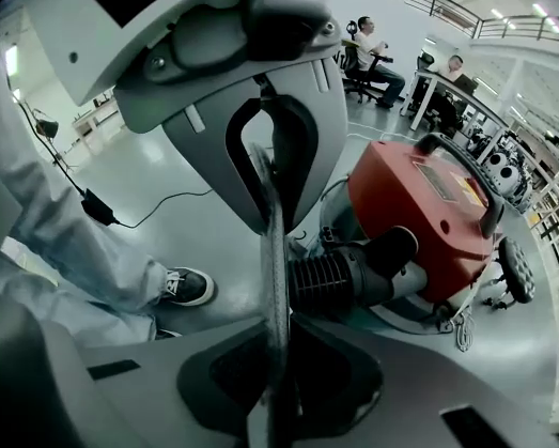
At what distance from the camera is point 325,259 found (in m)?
0.138

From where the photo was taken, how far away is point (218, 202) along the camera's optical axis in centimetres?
68.0

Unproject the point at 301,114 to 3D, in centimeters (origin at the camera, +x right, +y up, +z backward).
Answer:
(1.2, 6.0, -7.9)

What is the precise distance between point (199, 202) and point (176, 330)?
51.5 centimetres

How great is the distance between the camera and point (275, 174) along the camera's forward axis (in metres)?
0.129

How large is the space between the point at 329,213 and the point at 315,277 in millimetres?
138

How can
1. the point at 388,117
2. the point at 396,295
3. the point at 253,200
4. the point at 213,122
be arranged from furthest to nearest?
the point at 388,117, the point at 396,295, the point at 253,200, the point at 213,122

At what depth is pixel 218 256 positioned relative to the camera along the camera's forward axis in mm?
544

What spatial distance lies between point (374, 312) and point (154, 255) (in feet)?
2.370

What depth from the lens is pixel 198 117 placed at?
0.065 meters

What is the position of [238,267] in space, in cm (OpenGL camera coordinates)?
(-13.6, -14.5, -51.9)

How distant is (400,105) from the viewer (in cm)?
198.1

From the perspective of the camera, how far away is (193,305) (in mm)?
445

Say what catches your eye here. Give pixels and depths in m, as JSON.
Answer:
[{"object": "sheet", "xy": [274, 249], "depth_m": 0.119}]

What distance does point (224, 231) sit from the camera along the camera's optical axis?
599 mm

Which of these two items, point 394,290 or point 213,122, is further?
point 394,290

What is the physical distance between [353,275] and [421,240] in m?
0.067

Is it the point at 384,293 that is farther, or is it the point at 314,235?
the point at 314,235
